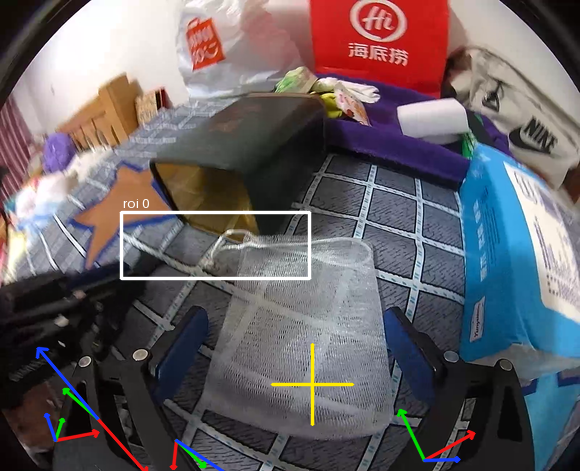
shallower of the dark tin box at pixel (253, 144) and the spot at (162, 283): The dark tin box at pixel (253, 144)
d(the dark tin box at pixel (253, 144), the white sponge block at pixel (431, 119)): 20 centimeters
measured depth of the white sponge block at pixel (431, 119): 18 centimeters
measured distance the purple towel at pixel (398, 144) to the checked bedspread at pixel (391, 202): 5 centimeters
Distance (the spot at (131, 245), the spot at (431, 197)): 25 centimeters
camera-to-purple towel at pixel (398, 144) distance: 16 centimeters
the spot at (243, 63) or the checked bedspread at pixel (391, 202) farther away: The spot at (243, 63)
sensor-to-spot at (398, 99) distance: 27 centimeters
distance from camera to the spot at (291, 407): 9 centimeters
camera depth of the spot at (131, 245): 15 centimeters
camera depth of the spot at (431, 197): 16 centimeters
